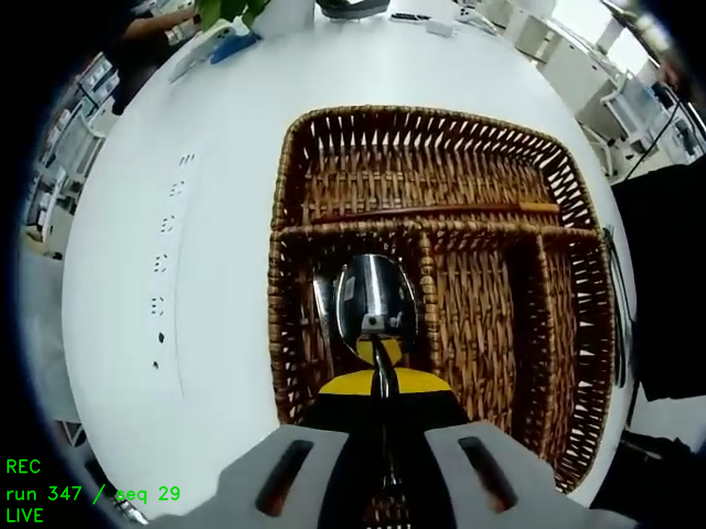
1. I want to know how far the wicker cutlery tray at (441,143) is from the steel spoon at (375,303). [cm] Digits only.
15.2
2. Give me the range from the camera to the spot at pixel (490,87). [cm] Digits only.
22.5
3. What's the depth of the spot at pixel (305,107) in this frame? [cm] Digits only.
19.9
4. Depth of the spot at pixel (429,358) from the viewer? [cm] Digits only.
11.2
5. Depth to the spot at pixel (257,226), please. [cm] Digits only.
16.9
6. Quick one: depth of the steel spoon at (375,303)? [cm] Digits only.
11.8
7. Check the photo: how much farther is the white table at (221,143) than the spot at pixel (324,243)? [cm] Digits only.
5.9
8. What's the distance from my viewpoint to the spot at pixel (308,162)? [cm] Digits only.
16.9
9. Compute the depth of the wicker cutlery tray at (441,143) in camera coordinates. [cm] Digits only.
17.5
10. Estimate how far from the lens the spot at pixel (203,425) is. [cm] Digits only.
13.0
